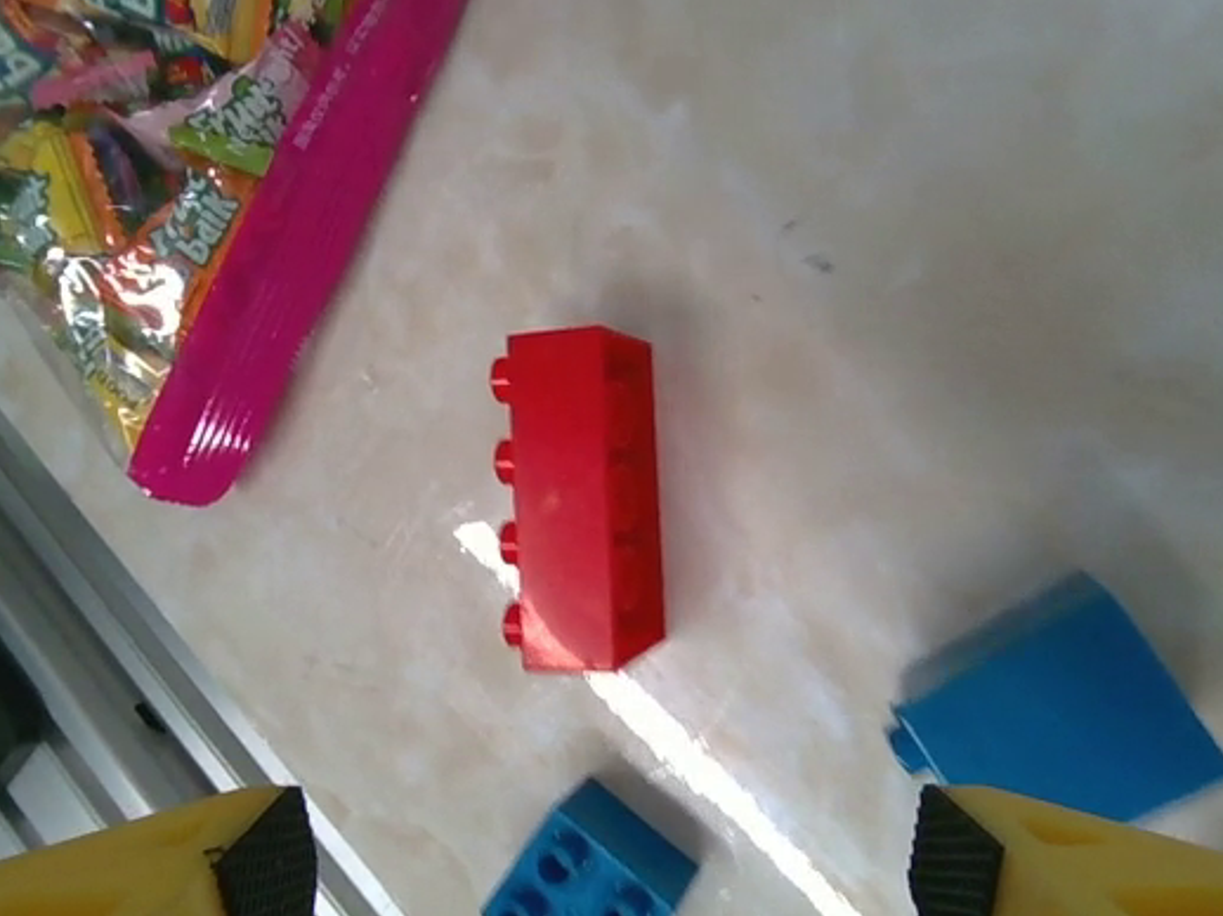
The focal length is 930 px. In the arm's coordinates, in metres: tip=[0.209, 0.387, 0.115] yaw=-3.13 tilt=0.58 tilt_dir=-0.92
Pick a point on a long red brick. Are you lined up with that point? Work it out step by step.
Long red brick: pixel (584, 496)
Spot straight below the gripper: (793, 657)
Error right in the picture ~ -0.033 m
Error up in the picture ~ 0.033 m
Picture right, in the arm's axes = (cos(yaw), sin(yaw)) = (cos(-3.13), sin(-3.13)) = (-1.000, -0.012)
Picture up, in the arm's axes = (-sin(yaw), cos(yaw)) = (0.012, -1.000)
Move = error right * picture right + error up * picture up = -0.033 * (-1.000, -0.012) + 0.033 * (0.012, -1.000) = (0.033, -0.033) m
Target = tip + move = (0.209, 0.387) + (0.033, -0.033) = (0.242, 0.354) m
Distance to move = sqrt(0.033**2 + (-0.033)**2) = 0.047 m
Lined up (within 0.02 m)? 0.047 >= 0.02, so no
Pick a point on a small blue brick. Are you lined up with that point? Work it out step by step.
Small blue brick: pixel (589, 895)
Spot straight below the gripper: (793, 657)
Error right in the picture ~ -0.038 m
Error up in the picture ~ -0.047 m
Picture right, in the arm's axes = (cos(yaw), sin(yaw)) = (cos(-3.13), sin(-3.13)) = (-1.000, -0.012)
Picture up, in the arm's axes = (-sin(yaw), cos(yaw)) = (0.012, -1.000)
Move = error right * picture right + error up * picture up = -0.038 * (-1.000, -0.012) + (-0.047) * (0.012, -1.000) = (0.037, 0.047) m
Target = tip + move = (0.209, 0.387) + (0.037, 0.047) = (0.246, 0.434) m
Distance to move = sqrt(0.037**2 + 0.047**2) = 0.060 m
Lined up (within 0.02 m)? 0.060 >= 0.02, so no
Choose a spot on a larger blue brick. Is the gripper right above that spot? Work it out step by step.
Larger blue brick: pixel (1063, 704)
Spot straight below the gripper: (793, 657)
Error right in the picture ~ 0.047 m
Error up in the picture ~ 0.000 m
Picture right, in the arm's axes = (cos(yaw), sin(yaw)) = (cos(-3.13), sin(-3.13)) = (-1.000, -0.012)
Picture up, in the arm's axes = (-sin(yaw), cos(yaw)) = (0.012, -1.000)
Move = error right * picture right + error up * picture up = 0.047 * (-1.000, -0.012) + 0.000 * (0.012, -1.000) = (-0.047, -0.001) m
Target = tip + move = (0.209, 0.387) + (-0.047, -0.001) = (0.162, 0.386) m
Distance to move = sqrt((-0.047)**2 + (-0.001)**2) = 0.047 m
Lined up (within 0.02 m)? 0.047 >= 0.02, so no
